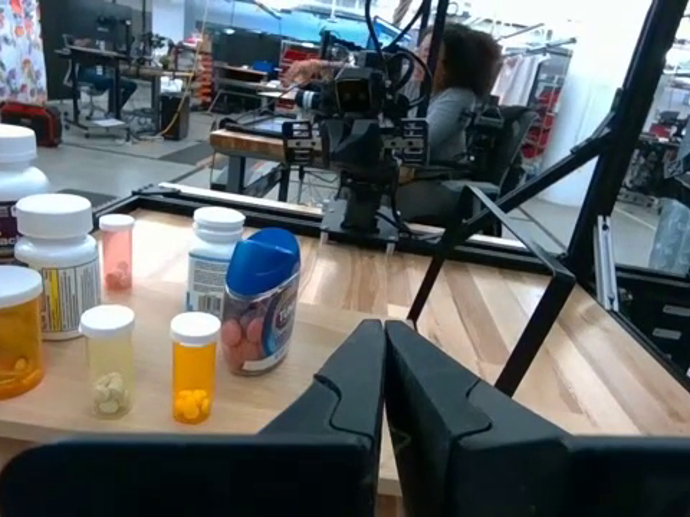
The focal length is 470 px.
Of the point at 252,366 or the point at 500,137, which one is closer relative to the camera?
the point at 252,366

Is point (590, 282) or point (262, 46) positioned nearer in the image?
point (590, 282)

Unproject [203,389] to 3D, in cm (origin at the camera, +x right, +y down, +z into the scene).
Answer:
(-8.2, 7.6, 26.7)

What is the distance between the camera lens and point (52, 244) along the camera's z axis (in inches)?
11.81

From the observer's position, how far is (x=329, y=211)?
0.799 m

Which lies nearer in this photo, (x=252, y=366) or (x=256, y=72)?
(x=252, y=366)

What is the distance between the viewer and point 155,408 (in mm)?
273

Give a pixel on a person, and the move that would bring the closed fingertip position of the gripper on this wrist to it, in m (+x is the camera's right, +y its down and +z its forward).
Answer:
(452, 79), offset (0.133, -0.261, 0.516)

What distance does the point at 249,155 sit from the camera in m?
1.709

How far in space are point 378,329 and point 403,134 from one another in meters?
0.496

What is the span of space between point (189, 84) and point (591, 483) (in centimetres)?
551.2

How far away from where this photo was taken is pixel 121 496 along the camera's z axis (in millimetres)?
35

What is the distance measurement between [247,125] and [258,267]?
5.728ft

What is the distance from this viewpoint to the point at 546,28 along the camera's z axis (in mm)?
4427

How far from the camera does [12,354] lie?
25.8 centimetres

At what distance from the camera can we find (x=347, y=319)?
1.359 ft

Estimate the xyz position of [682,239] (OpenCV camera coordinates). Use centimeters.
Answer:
(201.3, -11.6, 273.9)

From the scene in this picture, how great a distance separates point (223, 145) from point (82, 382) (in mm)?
1518
